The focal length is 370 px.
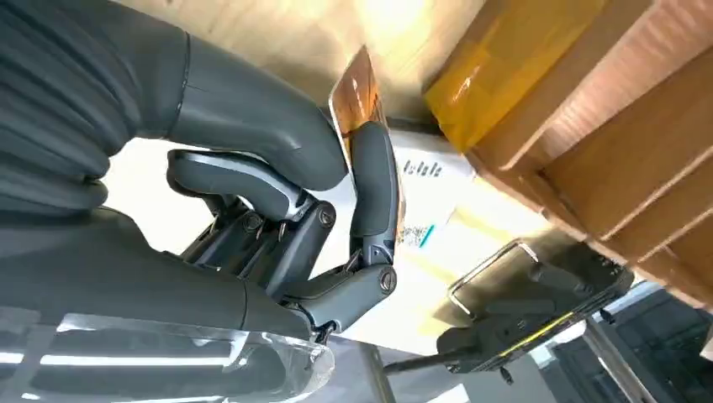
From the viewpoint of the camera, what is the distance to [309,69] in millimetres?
172

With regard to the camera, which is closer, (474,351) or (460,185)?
(460,185)

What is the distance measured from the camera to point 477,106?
0.151 metres

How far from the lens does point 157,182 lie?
0.693 ft

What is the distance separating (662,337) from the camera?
9.265 ft

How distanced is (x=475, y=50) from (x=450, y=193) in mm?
77

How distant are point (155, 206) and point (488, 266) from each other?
275mm

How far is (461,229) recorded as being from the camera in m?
0.286

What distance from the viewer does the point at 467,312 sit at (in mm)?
381

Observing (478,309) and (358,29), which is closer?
(358,29)

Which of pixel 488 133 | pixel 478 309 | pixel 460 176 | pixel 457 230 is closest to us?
pixel 488 133

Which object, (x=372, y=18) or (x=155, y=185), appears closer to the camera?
(x=372, y=18)

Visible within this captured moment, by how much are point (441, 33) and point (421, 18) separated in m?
0.013

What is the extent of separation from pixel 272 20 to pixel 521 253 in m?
0.284

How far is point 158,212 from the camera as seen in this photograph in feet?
0.744

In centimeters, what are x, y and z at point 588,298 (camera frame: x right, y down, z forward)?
(18.4, 7.5, 28.6)

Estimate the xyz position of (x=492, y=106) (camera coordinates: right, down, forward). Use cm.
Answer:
(5.4, -3.9, 14.5)

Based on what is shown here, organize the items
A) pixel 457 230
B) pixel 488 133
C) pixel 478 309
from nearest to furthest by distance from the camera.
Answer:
pixel 488 133, pixel 457 230, pixel 478 309

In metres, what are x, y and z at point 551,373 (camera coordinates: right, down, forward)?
(1.615, 1.401, 2.985)

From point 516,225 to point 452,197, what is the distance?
123 mm

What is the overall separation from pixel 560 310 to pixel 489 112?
0.228 meters

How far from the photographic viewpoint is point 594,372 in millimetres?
2836

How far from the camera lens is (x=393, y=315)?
14.14 inches
